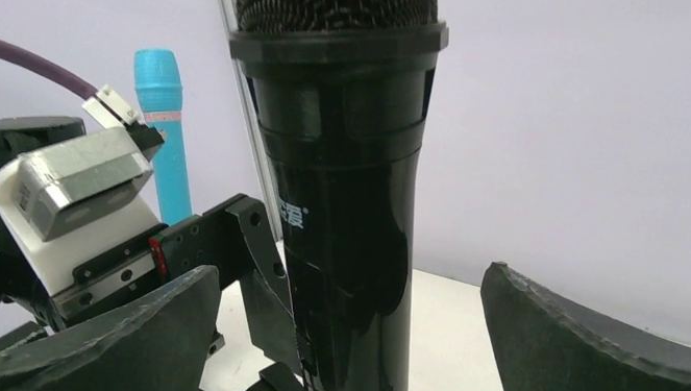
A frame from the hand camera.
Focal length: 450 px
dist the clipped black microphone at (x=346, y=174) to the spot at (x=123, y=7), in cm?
About 78.5 centimeters
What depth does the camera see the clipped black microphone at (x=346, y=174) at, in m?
About 0.102 meters
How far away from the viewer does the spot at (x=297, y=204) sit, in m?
About 0.109 meters
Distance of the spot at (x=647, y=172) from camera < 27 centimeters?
No
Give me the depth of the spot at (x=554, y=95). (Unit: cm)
About 52.8 centimeters
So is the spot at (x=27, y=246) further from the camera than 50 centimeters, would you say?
No
